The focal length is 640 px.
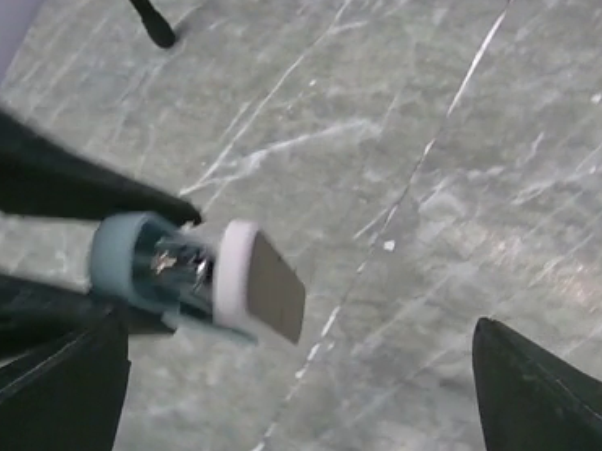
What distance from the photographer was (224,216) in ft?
1.361

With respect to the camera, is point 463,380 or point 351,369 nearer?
point 463,380

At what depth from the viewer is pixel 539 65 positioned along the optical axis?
316 millimetres

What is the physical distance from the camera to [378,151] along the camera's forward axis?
35.8cm

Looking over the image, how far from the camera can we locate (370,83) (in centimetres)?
37.7

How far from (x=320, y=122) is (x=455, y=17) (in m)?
0.097

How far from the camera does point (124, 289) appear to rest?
0.583 ft

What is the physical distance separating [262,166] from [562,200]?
189 millimetres

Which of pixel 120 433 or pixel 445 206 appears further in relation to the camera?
pixel 120 433

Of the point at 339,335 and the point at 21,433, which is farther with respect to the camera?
the point at 339,335

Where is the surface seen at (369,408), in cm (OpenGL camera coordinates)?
(3.4, -9.0, -31.2)

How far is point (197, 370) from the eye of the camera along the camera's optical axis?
38.7 centimetres

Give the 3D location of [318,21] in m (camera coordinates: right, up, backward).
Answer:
(0.012, 0.131, -0.419)

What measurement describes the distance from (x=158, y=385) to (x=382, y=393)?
0.161 meters

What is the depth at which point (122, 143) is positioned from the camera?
1.665 ft

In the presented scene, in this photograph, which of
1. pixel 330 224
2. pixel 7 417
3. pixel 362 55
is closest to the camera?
pixel 7 417

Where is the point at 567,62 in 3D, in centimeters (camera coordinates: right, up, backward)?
(12.9, 7.9, -30.7)

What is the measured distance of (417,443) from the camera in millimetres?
291

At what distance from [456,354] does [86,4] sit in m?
0.498

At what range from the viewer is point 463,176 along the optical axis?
32.2 centimetres

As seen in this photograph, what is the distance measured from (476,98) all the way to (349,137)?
0.077 m

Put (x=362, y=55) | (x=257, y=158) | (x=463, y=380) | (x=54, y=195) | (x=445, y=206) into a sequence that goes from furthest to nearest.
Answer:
(x=257, y=158), (x=362, y=55), (x=445, y=206), (x=463, y=380), (x=54, y=195)

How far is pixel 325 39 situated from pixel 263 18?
0.217 ft
